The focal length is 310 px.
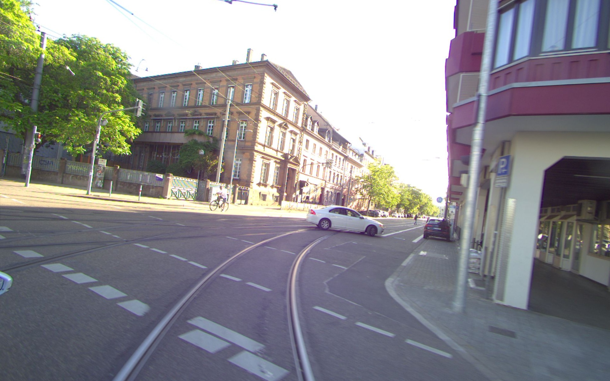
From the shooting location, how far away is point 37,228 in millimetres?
7335

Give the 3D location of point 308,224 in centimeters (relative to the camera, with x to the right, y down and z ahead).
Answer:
(12, 157, 1984)

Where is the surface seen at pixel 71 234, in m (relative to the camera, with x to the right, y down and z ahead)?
(-5.39, 0.79, 7.19)

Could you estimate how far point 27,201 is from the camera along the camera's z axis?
1186 cm

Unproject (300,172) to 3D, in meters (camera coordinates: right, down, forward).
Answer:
(-0.92, -3.75, 45.97)

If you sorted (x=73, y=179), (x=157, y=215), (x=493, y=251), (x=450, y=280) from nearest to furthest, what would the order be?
(x=493, y=251)
(x=450, y=280)
(x=157, y=215)
(x=73, y=179)

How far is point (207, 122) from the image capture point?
1542 inches

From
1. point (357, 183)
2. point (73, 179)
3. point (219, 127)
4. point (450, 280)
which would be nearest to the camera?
point (450, 280)

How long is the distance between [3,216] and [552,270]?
747 inches

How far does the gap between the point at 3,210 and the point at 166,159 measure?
31359 mm

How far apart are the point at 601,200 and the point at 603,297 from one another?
4659mm

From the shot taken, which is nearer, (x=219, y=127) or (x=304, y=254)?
(x=304, y=254)

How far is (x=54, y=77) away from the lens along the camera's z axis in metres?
23.3

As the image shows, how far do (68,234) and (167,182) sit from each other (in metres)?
18.3

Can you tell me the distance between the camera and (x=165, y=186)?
2445cm

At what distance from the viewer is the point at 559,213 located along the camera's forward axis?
1588 cm

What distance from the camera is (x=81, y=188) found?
69.4ft

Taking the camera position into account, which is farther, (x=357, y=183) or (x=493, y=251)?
(x=357, y=183)

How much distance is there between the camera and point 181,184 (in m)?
25.8

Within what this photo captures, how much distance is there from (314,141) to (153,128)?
924 inches

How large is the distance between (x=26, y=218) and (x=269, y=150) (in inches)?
1180

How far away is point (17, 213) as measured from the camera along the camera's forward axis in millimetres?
8939

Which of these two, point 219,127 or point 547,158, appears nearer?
point 547,158
